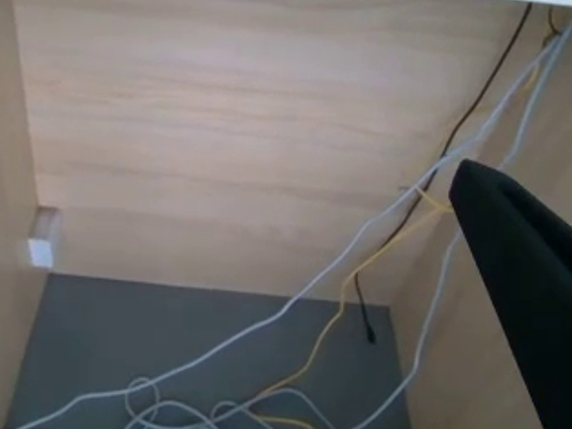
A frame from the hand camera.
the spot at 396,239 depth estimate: 1132 mm.
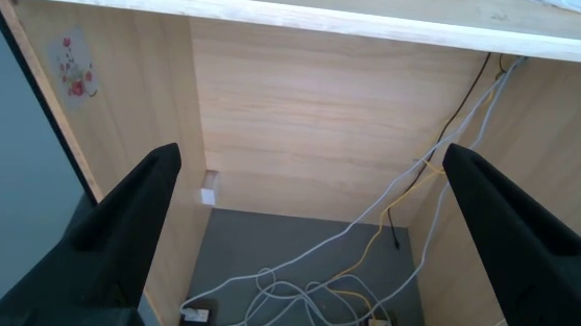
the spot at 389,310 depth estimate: 1040 mm.
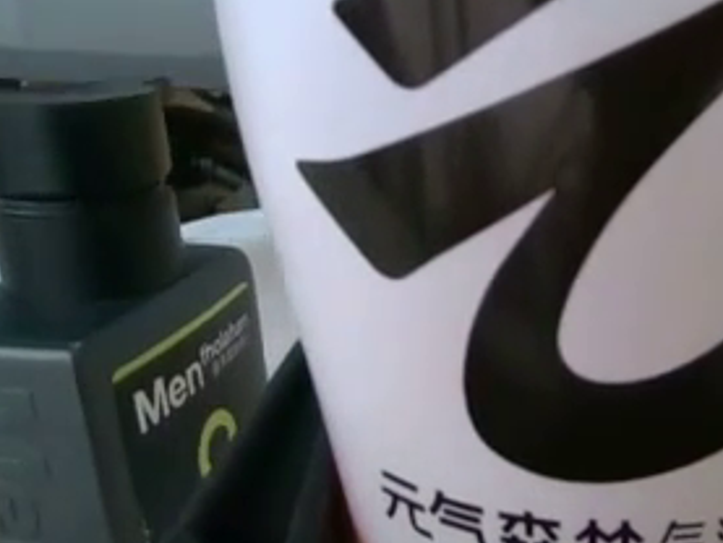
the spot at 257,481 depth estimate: 96 mm.
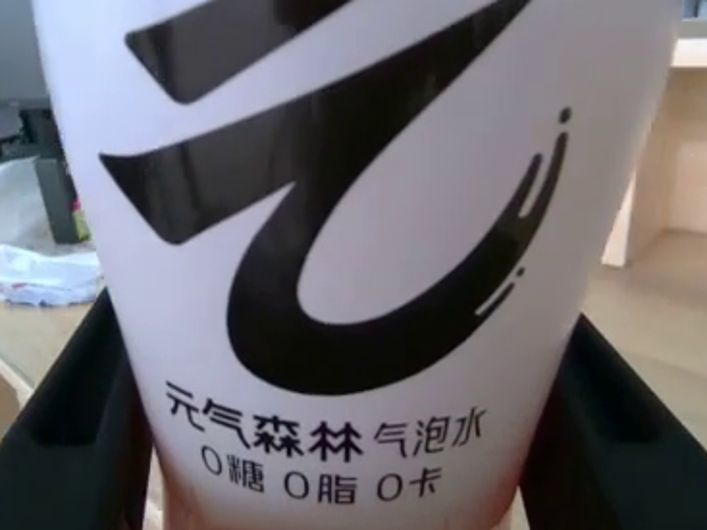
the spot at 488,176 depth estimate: 63 mm.
